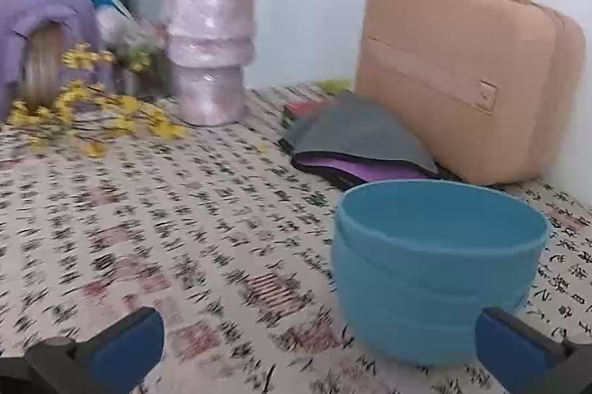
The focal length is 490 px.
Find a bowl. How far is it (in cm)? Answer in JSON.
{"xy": [468, 253], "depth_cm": 26.0}
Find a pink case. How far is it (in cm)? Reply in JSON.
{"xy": [479, 68], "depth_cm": 53.7}
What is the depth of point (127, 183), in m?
0.558
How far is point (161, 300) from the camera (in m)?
0.384
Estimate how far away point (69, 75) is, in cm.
112.9
